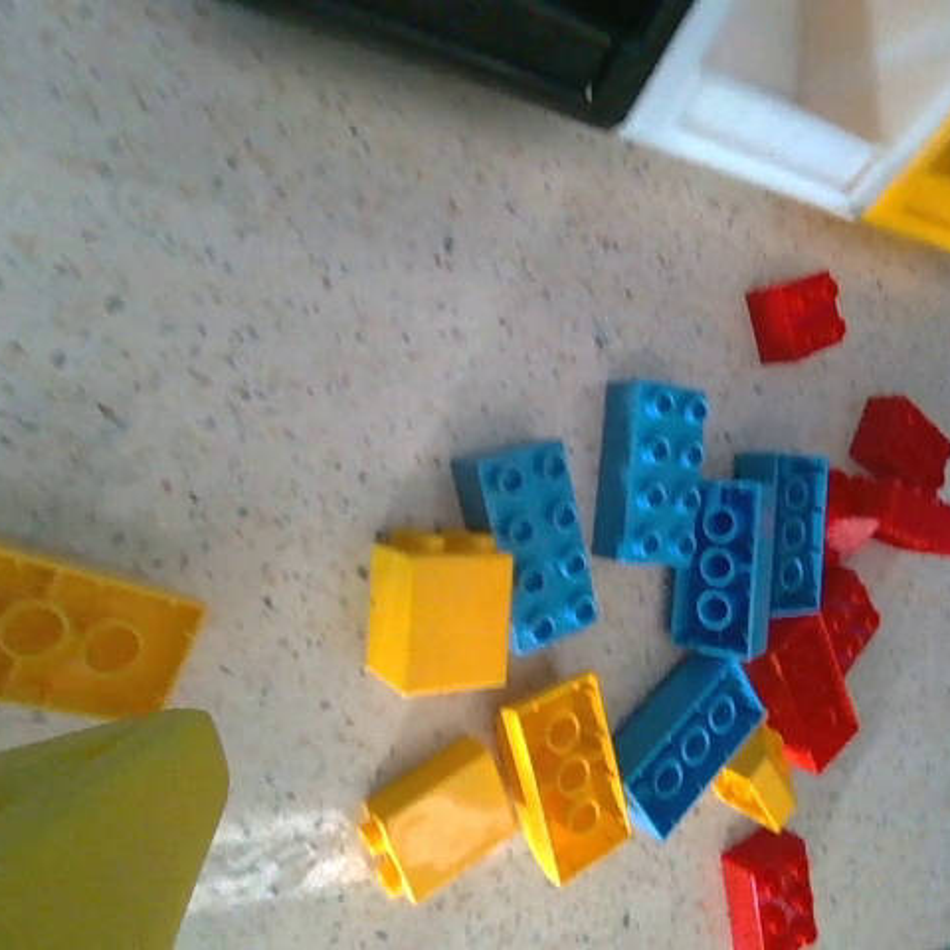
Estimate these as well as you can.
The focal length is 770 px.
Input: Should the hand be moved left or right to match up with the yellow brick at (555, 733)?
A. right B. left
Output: B
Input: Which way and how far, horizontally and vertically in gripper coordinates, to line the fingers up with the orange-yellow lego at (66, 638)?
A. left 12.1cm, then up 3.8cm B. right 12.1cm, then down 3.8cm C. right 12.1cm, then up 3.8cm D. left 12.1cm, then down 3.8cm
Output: D
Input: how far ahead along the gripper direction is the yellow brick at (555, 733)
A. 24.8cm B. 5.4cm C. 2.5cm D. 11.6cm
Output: D
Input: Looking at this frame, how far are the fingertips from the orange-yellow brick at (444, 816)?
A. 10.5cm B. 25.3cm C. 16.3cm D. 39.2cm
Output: C
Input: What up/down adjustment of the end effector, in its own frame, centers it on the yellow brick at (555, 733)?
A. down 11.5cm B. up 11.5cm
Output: A
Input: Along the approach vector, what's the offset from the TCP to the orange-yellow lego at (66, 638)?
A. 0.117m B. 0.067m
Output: B
